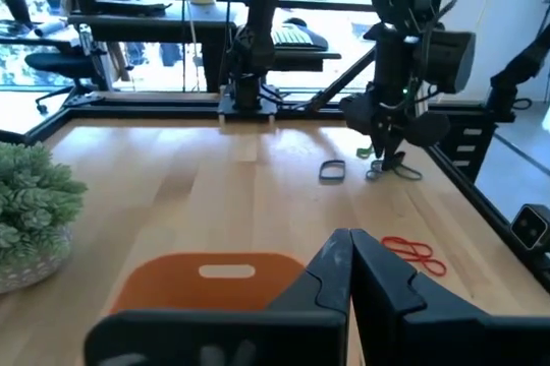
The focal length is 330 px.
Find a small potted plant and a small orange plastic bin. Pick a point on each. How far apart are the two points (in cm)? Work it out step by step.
Small potted plant: pixel (31, 192), depth ≈ 27.9 cm
Small orange plastic bin: pixel (166, 285), depth ≈ 27.1 cm
Gap across the image ≈ 14.2 cm
Depth gap = 27.9 − 27.1 = 0.8 cm
Total distance = √(gap across the image² + depth gap²) = √(14.2² + 0.8²) = 14.2 cm
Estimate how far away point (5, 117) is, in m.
2.74
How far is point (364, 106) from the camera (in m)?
0.50
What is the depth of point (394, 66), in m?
0.47
